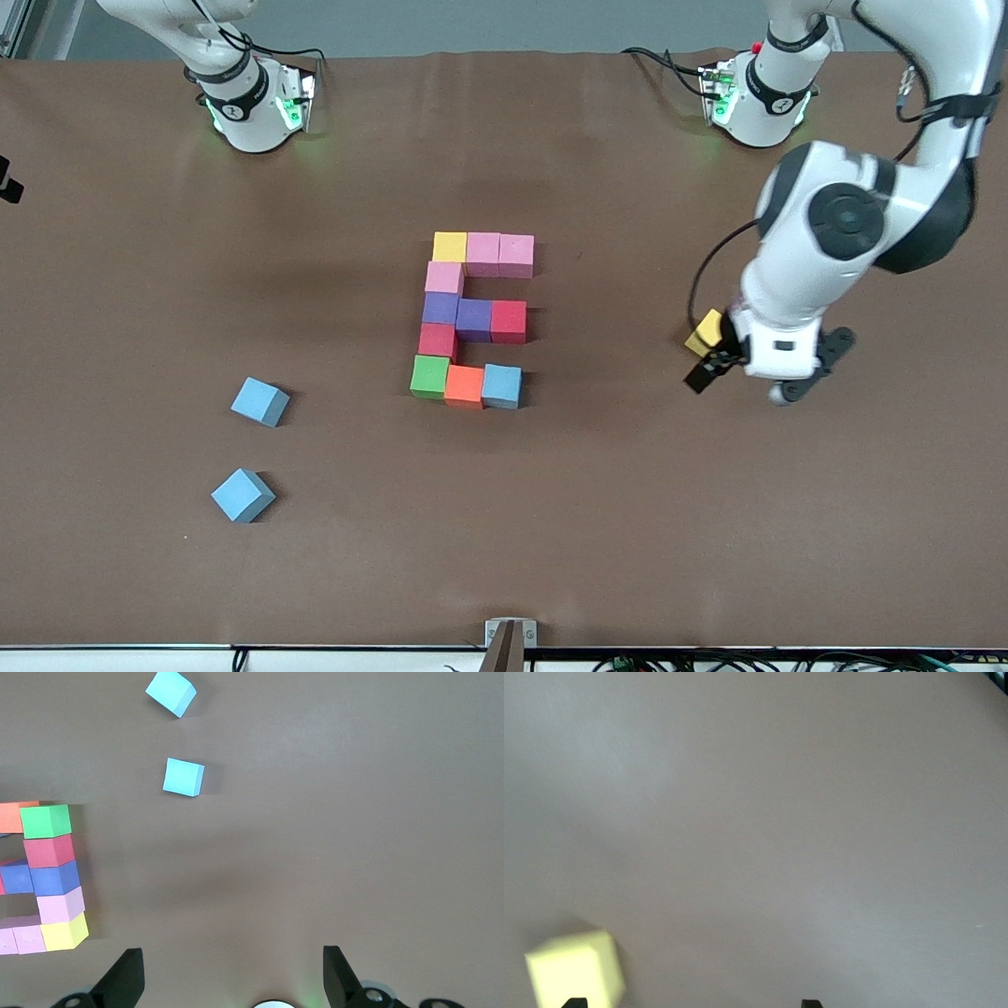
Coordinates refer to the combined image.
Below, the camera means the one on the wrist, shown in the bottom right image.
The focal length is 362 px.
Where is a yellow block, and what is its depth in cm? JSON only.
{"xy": [574, 975], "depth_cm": 32.7}
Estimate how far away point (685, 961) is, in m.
0.394
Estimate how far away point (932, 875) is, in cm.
39.9
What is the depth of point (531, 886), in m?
0.377
